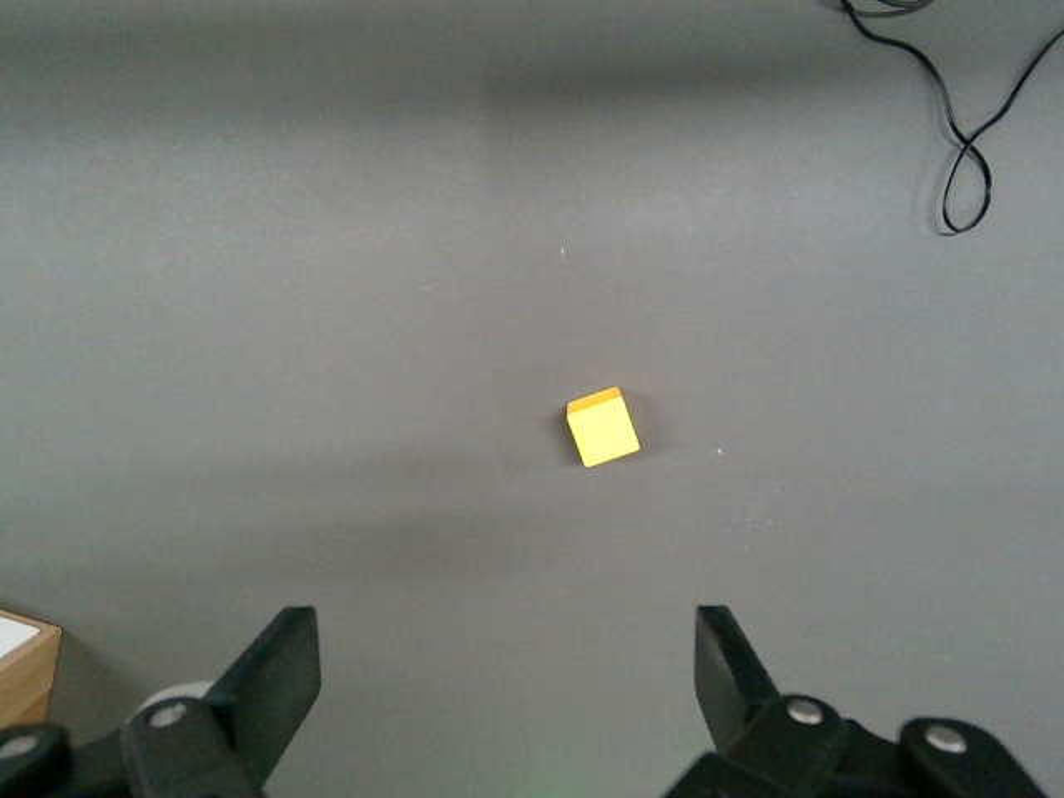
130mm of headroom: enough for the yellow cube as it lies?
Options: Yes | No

Yes

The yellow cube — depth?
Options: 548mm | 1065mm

548mm

